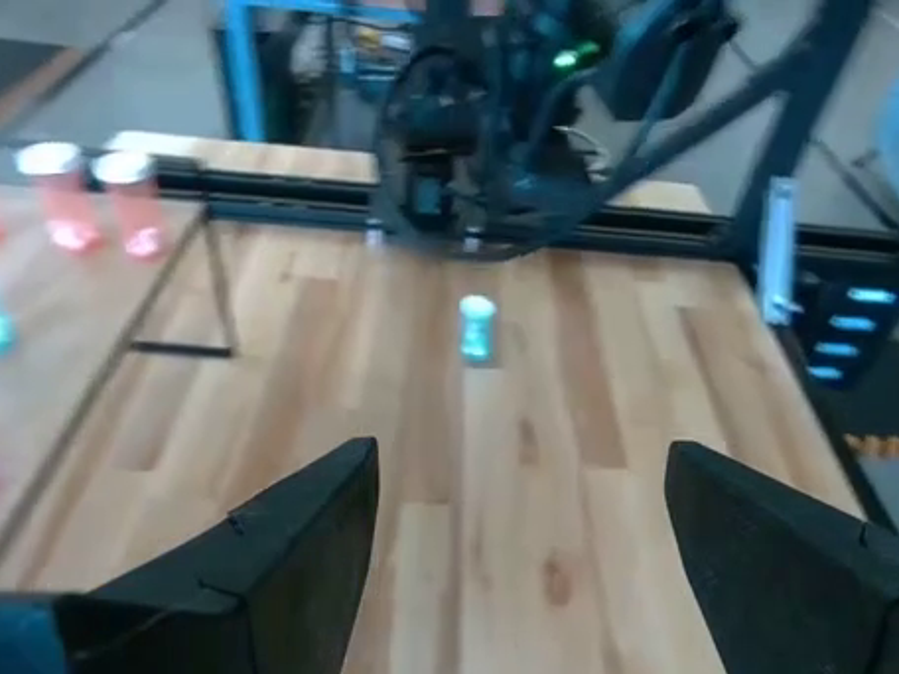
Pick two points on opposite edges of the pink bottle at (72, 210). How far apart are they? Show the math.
True span: about 6.5 cm
Endpoints: (41, 144), (90, 247)
Span in pixels = sqrt((90 - 41)^2 + (247 - 144)^2) = 114 px
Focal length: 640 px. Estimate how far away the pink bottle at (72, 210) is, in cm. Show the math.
Depth = focal length * true span / span in pixels = 640 * 6.5 / 114 = 36.5 cm
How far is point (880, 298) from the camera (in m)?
0.757
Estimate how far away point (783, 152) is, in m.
0.641
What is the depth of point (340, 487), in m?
0.083
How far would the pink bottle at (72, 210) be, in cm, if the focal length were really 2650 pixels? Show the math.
Depth = focal length * true span / span in pixels = 2650 * 6.5 / 114 = 151.1 cm
